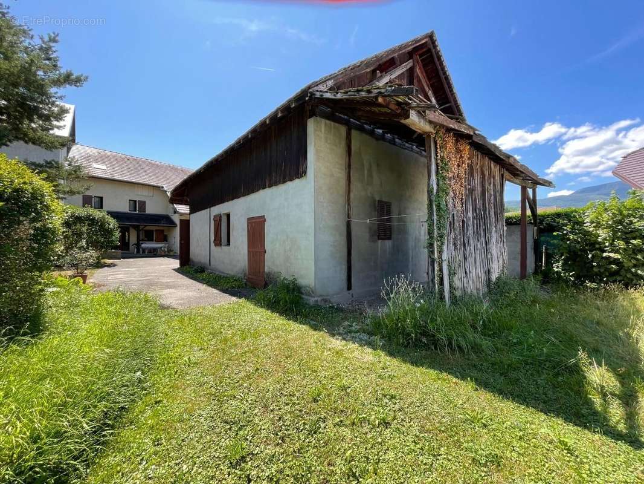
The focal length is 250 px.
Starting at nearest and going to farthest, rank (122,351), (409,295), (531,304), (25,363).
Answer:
(25,363) < (122,351) < (409,295) < (531,304)

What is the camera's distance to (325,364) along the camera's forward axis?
302 cm

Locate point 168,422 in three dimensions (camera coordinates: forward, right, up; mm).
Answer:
(2084, -1270, -1495)

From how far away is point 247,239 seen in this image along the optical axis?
7965 mm

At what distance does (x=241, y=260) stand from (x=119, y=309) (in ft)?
13.5

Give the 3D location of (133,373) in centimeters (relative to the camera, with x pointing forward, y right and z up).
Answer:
(267, -200, -139)

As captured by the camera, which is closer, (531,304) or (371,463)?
(371,463)

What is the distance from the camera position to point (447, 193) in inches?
191

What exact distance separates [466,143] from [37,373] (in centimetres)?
721

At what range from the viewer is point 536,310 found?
4.62m

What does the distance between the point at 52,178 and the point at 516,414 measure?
1704 centimetres

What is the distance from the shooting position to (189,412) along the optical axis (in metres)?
2.19

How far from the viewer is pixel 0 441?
1.52 m

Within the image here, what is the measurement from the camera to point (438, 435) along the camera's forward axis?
1.93 metres

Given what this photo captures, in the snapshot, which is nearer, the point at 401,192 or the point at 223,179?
the point at 401,192

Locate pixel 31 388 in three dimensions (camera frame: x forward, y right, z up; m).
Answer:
(1.93, -2.23, -1.12)

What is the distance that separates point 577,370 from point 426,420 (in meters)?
2.06

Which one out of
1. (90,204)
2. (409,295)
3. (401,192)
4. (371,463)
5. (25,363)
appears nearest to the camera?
(371,463)

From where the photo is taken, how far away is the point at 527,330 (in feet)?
12.4

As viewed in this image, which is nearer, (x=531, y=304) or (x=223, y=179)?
(x=531, y=304)

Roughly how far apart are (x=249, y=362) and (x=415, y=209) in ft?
22.9

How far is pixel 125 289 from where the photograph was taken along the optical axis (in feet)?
23.1

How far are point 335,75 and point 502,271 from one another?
6.68m
